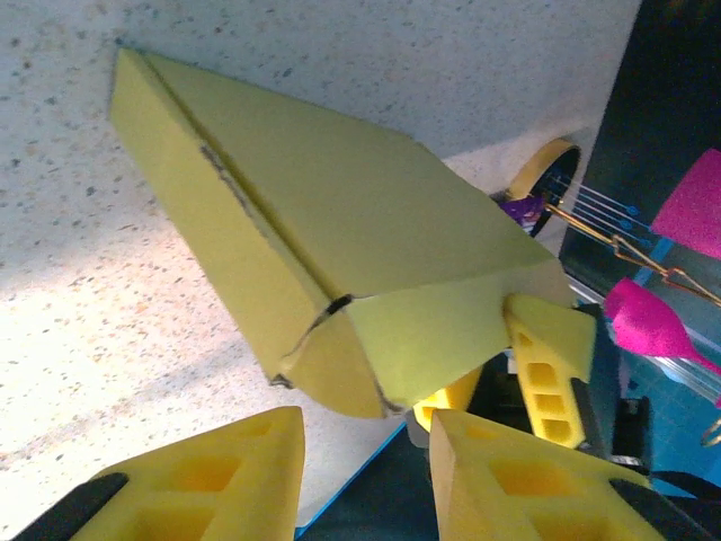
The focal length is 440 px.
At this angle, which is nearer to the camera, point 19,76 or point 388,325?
point 388,325

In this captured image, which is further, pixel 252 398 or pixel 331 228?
pixel 252 398

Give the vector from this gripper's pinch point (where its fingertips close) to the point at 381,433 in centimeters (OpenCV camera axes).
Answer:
(3.4, 24.3, 64.9)

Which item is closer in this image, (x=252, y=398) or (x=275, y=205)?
(x=275, y=205)

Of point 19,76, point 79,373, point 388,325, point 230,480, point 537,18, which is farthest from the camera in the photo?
point 537,18

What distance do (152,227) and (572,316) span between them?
7.70 inches

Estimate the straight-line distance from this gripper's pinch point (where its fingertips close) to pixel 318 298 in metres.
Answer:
0.03

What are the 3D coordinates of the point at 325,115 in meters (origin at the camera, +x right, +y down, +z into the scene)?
(-0.018, -0.078, 0.222)

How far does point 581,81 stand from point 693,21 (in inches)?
4.31

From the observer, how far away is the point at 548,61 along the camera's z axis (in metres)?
0.39

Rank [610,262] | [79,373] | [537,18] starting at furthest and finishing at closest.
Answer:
[610,262] > [537,18] > [79,373]

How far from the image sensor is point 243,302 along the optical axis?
0.12 m

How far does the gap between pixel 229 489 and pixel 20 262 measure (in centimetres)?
17.3

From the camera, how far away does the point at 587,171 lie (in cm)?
66.7

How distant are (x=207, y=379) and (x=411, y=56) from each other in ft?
0.84

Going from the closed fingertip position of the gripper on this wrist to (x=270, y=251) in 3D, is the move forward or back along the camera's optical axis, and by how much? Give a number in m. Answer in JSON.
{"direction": "forward", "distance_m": 0.020}

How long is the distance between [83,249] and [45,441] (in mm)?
128

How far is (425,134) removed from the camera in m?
0.33

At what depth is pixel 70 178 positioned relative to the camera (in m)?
0.17

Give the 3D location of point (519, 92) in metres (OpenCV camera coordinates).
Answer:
(0.142, -0.157, 0.388)

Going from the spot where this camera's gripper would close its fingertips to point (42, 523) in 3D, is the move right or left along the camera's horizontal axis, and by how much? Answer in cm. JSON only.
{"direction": "left", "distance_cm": 4.0}

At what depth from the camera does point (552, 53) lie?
1.272 ft

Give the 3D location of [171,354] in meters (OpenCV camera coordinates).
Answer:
(-0.119, 0.053, 0.274)

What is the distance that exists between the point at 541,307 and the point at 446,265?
5.3 centimetres

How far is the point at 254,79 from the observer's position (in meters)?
0.20

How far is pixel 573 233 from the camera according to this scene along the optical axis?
80.5cm

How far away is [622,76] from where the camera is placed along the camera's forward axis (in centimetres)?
52.3
